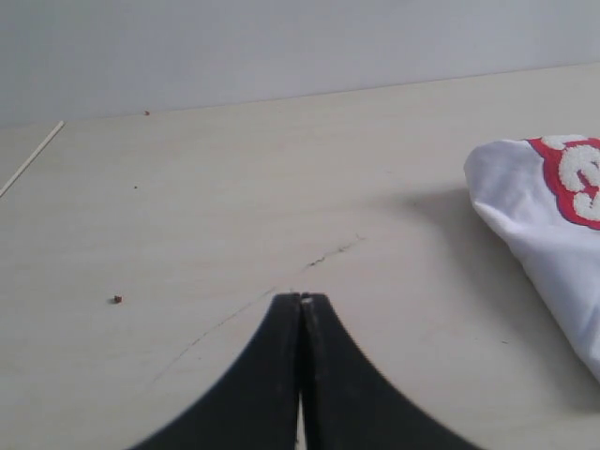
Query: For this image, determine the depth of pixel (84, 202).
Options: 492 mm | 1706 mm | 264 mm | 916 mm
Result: 492 mm
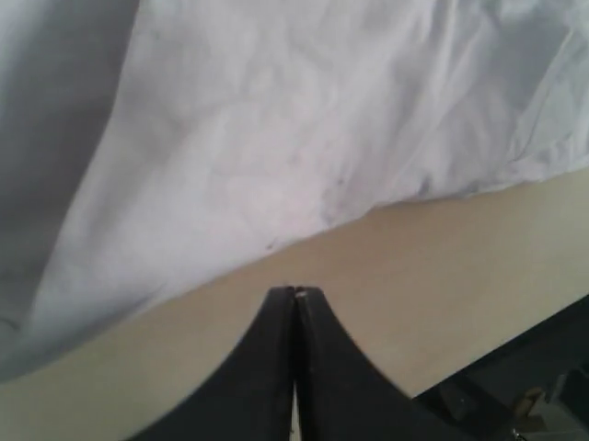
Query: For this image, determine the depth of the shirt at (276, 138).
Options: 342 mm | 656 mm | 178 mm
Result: 178 mm
